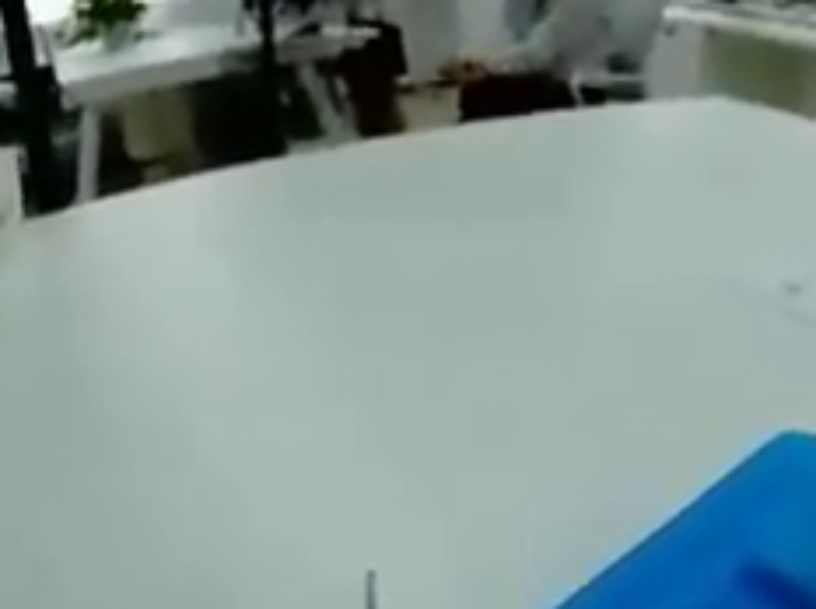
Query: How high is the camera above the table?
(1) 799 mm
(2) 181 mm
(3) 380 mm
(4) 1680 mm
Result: (2)
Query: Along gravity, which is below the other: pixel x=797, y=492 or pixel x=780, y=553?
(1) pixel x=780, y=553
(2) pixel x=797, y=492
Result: (1)
